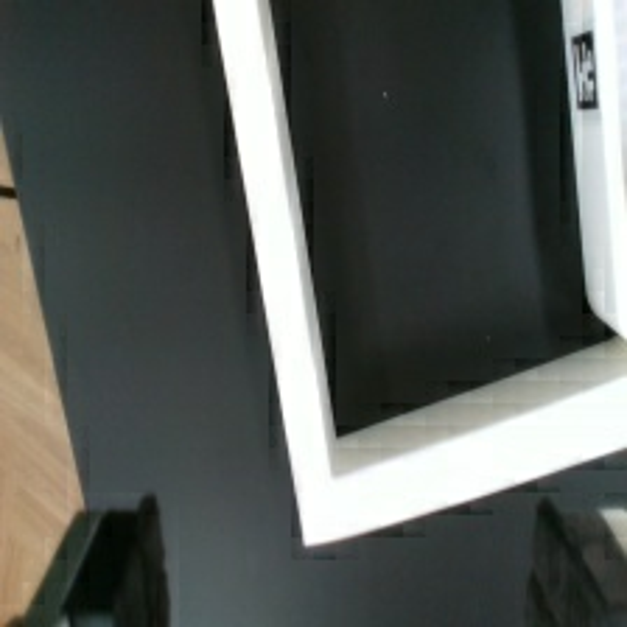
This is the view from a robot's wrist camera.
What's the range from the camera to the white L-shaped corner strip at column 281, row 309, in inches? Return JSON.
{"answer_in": 8.7}

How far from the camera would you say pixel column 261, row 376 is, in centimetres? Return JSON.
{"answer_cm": 25.9}

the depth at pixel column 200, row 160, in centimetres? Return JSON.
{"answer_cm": 24.8}

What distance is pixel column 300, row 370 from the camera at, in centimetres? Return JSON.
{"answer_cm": 22.4}

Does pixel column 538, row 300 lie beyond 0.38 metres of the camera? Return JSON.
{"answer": false}

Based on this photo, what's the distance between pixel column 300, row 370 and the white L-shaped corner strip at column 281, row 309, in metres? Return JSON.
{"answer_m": 0.020}

